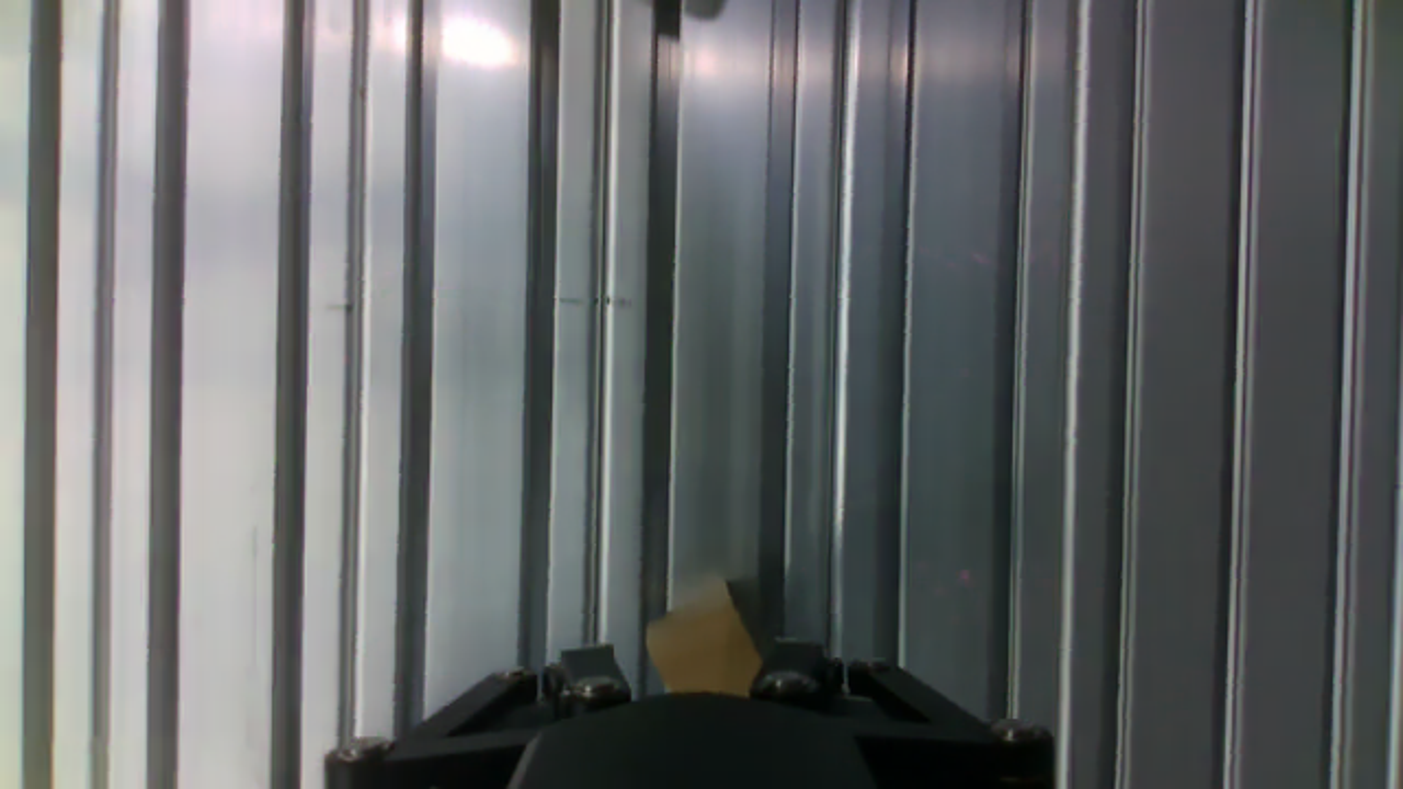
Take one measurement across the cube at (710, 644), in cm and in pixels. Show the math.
Physical span: about 3.1 cm
Edges: (657, 670), (747, 628)
Span in pixels = sqrt((747 - 657)^2 + (670 - 628)^2) = 99 px
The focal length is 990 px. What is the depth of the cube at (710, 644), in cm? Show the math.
Distance from the camera = focal length * physical span / span in pixels = 990 * 3.1 / 99 = 31.0 cm
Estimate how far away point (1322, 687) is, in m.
0.341
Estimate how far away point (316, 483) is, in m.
0.327
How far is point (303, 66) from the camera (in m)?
0.325
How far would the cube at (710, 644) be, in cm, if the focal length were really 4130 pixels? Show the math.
Distance from the camera = focal length * physical span / span in pixels = 4130 * 3.1 / 99 = 129.3 cm
